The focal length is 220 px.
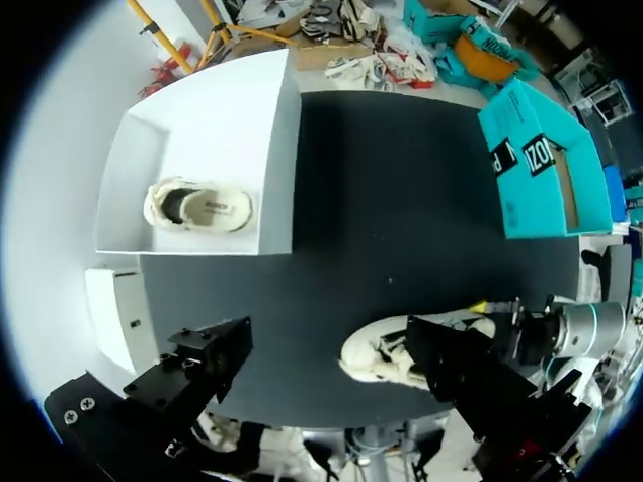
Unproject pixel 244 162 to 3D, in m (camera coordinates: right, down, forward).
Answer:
(-0.139, -0.142, 0.351)

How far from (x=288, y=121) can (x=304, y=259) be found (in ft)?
0.691

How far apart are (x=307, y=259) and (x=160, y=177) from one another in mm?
388

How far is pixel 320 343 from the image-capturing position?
328 mm

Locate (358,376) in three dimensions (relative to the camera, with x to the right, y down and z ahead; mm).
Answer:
(55, 202, 271)

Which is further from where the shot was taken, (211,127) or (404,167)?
(211,127)

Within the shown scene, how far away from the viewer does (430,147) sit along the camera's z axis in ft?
1.073

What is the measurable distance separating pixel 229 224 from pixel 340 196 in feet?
0.595

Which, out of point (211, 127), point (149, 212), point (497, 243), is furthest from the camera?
point (211, 127)

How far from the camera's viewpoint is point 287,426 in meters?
0.326

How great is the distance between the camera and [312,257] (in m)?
0.335

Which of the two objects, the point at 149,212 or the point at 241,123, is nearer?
the point at 149,212

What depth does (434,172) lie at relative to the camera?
1.066 ft

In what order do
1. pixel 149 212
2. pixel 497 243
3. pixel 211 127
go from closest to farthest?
1. pixel 149 212
2. pixel 497 243
3. pixel 211 127

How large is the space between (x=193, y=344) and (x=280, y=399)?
380 mm

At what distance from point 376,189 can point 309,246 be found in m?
0.141

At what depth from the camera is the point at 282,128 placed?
23.7cm

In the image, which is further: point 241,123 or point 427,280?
point 241,123

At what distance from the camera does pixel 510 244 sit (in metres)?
0.304

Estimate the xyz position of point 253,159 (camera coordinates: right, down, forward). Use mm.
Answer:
(-121, -146, 350)

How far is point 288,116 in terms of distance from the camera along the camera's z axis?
0.856 feet

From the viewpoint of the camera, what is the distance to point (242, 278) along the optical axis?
34.2 cm

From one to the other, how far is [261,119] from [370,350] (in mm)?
437
